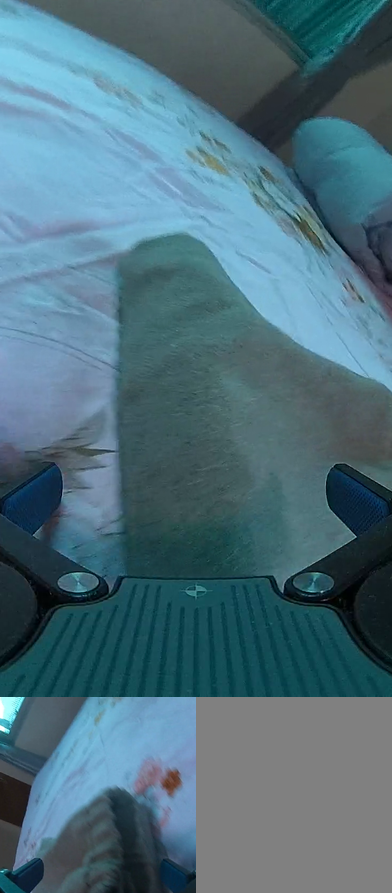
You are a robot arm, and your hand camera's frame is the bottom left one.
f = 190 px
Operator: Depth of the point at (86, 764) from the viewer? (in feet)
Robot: Approximately 1.7 feet
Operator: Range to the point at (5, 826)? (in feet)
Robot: Approximately 8.5 feet
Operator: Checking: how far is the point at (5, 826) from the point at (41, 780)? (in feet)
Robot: Approximately 5.4 feet
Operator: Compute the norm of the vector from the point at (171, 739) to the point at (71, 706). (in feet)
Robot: Approximately 5.1 feet
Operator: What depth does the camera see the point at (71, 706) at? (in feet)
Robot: Approximately 5.2 feet
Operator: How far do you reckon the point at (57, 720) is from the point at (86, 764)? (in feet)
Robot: Approximately 4.4 feet
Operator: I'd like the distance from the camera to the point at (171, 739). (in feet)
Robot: Approximately 0.8 feet
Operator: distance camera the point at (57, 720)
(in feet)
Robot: Approximately 5.5 feet
